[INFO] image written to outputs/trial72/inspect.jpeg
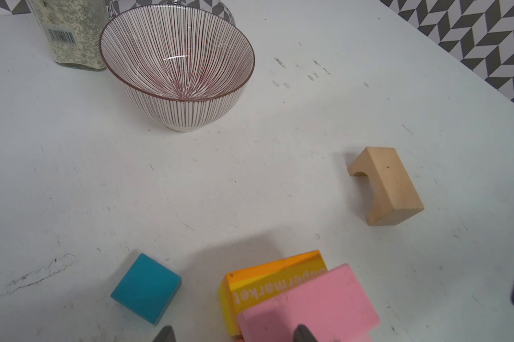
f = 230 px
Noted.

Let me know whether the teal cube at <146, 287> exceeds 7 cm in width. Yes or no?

No.

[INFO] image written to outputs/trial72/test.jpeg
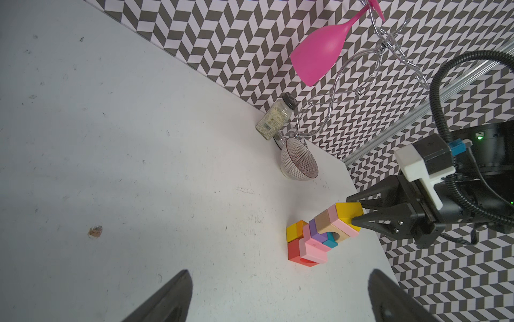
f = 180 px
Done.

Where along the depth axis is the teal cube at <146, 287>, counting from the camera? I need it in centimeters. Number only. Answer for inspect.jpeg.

14.1

